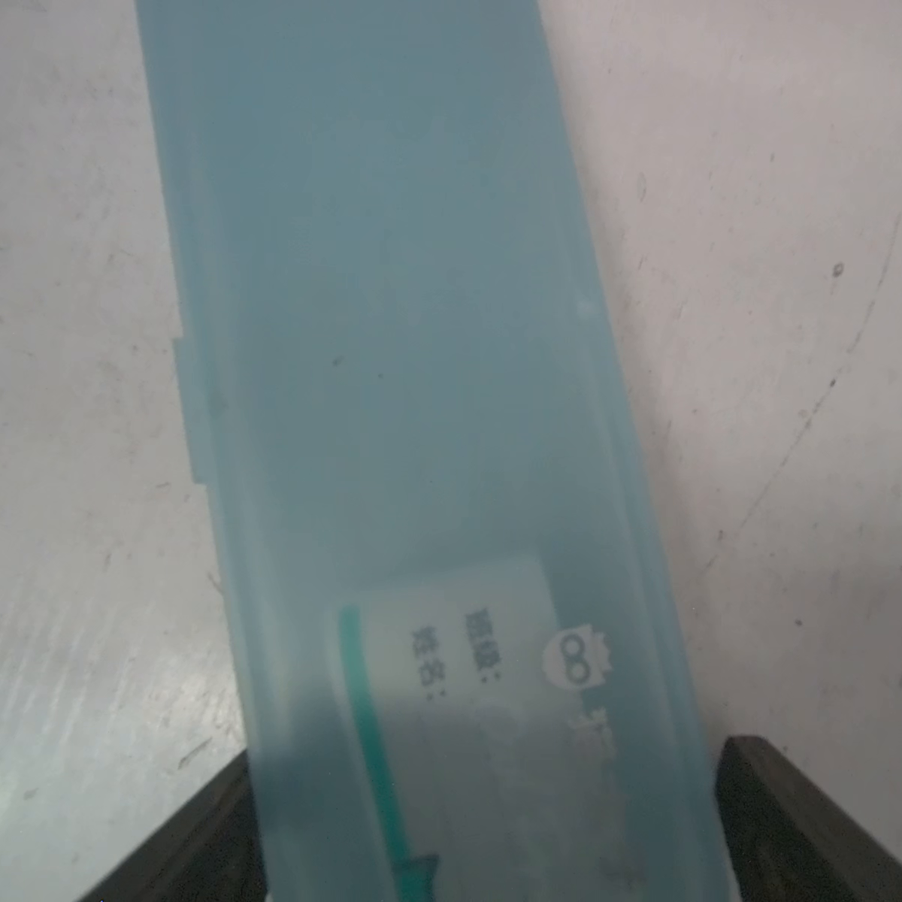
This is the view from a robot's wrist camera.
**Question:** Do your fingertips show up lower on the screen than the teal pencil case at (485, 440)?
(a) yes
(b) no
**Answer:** (a)

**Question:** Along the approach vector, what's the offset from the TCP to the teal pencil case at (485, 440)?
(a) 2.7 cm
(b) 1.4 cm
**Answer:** (a)

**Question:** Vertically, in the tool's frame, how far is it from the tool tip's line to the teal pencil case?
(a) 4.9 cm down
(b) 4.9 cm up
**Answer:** (b)

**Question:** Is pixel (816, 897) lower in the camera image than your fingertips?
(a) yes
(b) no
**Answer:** (a)

